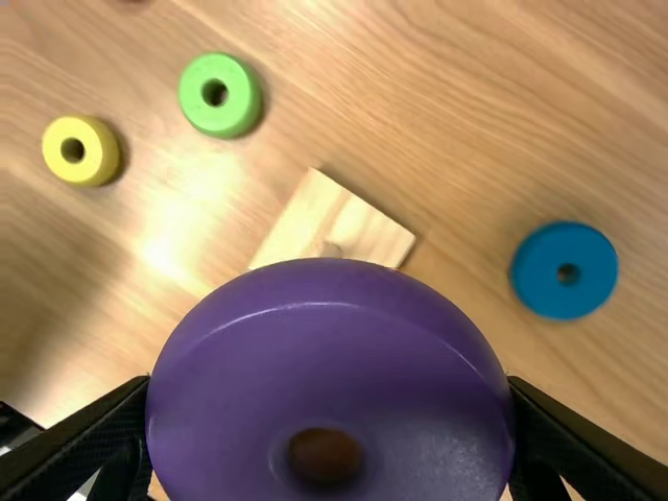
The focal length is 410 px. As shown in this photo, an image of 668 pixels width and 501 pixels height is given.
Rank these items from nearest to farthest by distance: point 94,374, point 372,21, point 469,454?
point 469,454, point 372,21, point 94,374

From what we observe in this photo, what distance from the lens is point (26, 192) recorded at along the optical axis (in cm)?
29.8

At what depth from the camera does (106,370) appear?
12.60 inches

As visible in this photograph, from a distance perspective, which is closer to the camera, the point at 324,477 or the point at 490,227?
the point at 324,477

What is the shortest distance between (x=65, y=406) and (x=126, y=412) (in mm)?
324

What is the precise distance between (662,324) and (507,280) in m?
0.115

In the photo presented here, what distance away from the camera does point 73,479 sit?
54 mm

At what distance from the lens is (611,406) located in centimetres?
29.9

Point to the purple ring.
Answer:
(329,365)

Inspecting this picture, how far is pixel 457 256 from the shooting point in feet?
0.939

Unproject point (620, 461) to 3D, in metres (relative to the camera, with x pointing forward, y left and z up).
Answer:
(0.056, -0.041, -0.029)

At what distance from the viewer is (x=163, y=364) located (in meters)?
0.078

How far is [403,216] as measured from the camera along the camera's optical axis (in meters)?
0.284

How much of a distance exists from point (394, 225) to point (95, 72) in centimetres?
23.3

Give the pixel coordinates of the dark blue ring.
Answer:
(564, 269)

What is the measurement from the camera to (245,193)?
0.945 ft

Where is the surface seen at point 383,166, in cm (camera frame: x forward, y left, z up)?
(27.8, -3.8, 5.9)

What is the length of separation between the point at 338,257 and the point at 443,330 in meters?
0.200

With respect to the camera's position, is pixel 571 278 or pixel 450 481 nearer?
pixel 450 481
